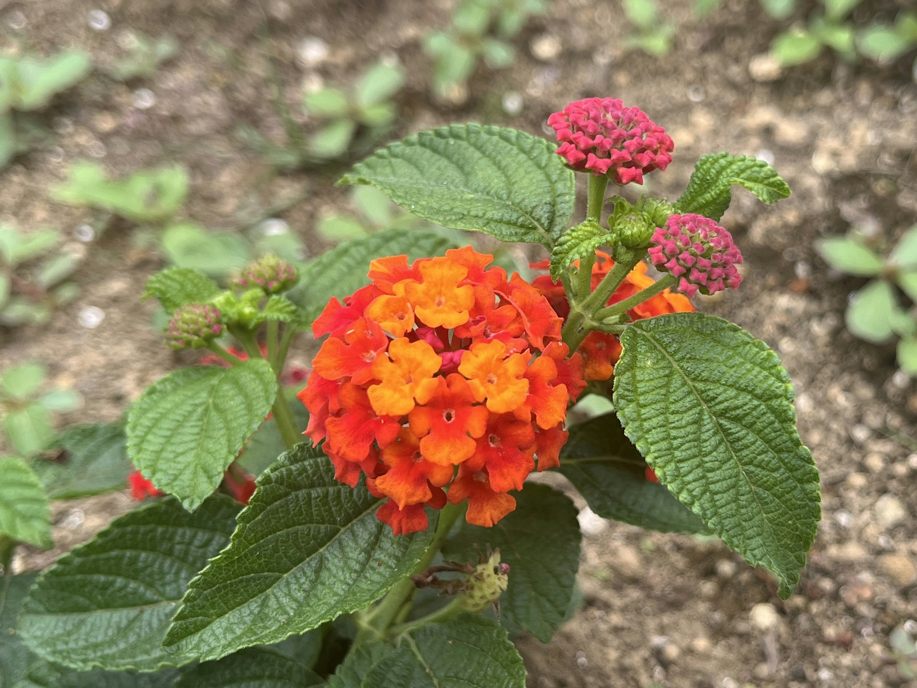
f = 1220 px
Q: What's the end-to-end length of the unopened bud seen at x=269, y=275, in m? Tell me briefly.
A: Estimated 0.011 m.
Q: What width must the gripper clear to close on the orange flower cluster seen at x=441, y=387, in m? Tell me briefly.
A: Looks like 0.038 m.
Q: What is the length of the bright pink floret seen at x=611, y=139 at its widest or tallest, whichever is longer, in m? Tell me briefly.
A: 0.019 m end to end.
